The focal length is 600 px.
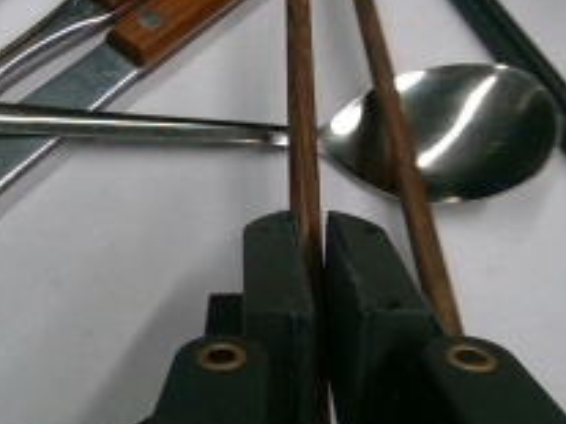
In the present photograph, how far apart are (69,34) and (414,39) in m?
0.091

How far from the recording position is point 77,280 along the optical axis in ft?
0.392

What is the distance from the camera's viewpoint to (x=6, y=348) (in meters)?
0.111

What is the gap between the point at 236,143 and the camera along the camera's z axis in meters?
0.139

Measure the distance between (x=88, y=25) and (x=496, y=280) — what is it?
0.375ft

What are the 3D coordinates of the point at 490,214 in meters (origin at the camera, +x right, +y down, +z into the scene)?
(0.048, 0.001, 0.140)

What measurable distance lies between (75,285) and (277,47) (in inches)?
3.18

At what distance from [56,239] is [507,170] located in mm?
98

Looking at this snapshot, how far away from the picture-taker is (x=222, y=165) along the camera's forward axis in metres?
0.137

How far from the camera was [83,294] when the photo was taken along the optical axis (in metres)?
0.118

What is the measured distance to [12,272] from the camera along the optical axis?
0.118 metres

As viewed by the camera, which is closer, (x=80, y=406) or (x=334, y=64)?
(x=80, y=406)

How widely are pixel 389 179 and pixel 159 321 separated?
60mm

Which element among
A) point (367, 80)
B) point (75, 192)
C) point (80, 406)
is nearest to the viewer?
point (80, 406)

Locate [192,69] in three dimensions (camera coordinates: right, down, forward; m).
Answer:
(-0.023, -0.036, 0.150)

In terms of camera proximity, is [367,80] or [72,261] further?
[367,80]

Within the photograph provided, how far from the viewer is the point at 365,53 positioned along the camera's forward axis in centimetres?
16.0

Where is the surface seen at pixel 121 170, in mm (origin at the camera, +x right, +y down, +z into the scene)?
(-37, -9, 133)

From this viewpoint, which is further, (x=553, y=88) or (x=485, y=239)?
(x=553, y=88)

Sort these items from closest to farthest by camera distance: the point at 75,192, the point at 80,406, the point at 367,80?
the point at 80,406, the point at 75,192, the point at 367,80

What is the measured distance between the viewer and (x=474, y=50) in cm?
16.6

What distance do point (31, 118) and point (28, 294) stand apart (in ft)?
0.130

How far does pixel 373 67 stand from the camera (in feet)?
0.482
